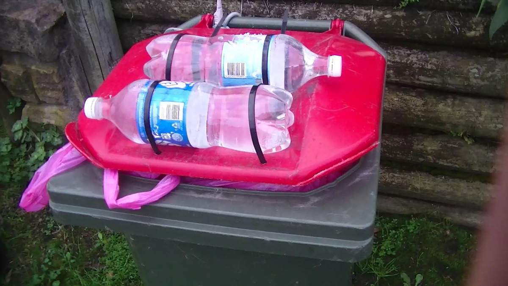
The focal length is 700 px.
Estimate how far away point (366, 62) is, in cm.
118.5
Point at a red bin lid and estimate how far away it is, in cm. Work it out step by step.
Pixel: (311, 133)
Opposite edges: (73, 143), (380, 105)
Size in the image = √((380 − 73)² + (143 − 105)²) = 309 px
True size ≈ 48.0 cm
Distance = focal length × true size ÷ size in the image = 700 × 48.0 ÷ 309 = 108.7 cm
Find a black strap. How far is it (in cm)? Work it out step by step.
Pixel: (253, 125)
Opposite edges: (252, 85), (259, 162)
Size in the image = √((259 − 252)² + (162 − 85)²) = 77 px
True size ≈ 11.3 cm
Distance = focal length × true size ÷ size in the image = 700 × 11.3 ÷ 77 = 102.7 cm
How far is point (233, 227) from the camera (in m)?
1.073
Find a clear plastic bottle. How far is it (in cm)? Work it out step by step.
Pixel: (200, 114)
Opposite edges: (84, 108), (292, 120)
Size in the image = √((292 − 84)² + (120 − 108)²) = 208 px
True size ≈ 32.3 cm
Distance = focal length × true size ÷ size in the image = 700 × 32.3 ÷ 208 = 108.7 cm
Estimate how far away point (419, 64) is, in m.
1.520
